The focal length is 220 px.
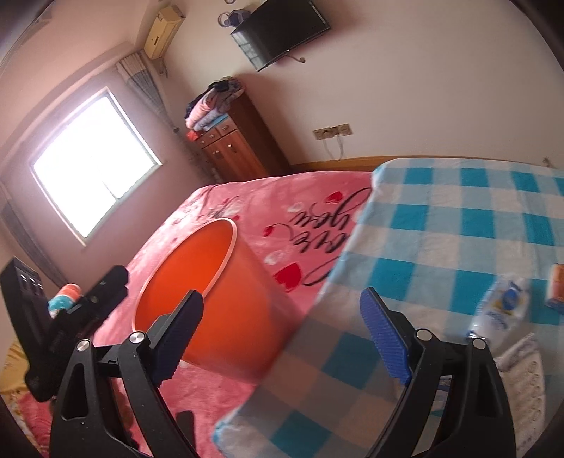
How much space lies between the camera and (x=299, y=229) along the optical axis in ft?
1.967

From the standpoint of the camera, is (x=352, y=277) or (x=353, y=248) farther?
(x=353, y=248)

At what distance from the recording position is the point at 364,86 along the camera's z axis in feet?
3.583

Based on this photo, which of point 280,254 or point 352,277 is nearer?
point 352,277

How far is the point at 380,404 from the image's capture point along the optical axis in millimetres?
149

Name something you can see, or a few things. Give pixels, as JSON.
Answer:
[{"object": "orange packet", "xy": [557, 285]}]

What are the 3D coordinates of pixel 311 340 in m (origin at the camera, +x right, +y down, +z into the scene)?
(0.034, 0.134, 0.246)

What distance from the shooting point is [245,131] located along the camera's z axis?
5.794 feet

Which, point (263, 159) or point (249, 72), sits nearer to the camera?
point (249, 72)

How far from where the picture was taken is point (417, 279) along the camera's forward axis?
0.739 ft

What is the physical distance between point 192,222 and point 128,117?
2.040 m

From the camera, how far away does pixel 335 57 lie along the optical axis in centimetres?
102.4

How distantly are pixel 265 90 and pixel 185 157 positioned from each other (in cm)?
141.1

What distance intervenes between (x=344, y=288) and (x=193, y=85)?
2678 millimetres

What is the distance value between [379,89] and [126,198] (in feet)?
8.801

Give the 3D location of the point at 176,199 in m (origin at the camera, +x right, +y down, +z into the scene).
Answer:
(-1.339, -0.423, 2.442)

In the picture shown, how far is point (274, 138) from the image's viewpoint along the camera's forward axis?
1.983 m

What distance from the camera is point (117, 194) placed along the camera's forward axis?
2.035 m
